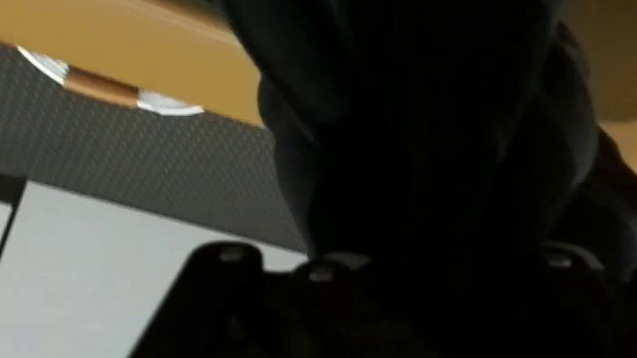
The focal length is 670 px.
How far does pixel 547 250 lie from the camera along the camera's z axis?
0.134m

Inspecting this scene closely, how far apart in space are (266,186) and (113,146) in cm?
41.5

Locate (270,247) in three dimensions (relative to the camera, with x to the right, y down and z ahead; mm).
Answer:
(-147, 214, 2107)

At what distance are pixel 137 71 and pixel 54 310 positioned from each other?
3.900 ft

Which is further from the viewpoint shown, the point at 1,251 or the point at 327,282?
the point at 1,251

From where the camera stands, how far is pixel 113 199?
1.924 m

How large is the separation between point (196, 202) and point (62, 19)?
4.585 feet

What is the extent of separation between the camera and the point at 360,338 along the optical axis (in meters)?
0.106

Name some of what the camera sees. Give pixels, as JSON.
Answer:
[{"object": "dark cloth", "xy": [396, 24]}]

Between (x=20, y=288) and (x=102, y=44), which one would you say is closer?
(x=102, y=44)

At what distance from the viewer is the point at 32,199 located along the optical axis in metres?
1.810

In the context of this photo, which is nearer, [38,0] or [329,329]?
[329,329]

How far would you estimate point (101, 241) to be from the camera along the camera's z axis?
1.825 metres

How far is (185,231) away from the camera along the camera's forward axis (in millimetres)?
1985

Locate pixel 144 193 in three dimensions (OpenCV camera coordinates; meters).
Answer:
(-0.484, 0.041, 1.906)

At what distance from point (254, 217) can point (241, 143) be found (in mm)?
323

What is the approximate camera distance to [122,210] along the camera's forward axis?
6.314 feet

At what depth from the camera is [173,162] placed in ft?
5.915
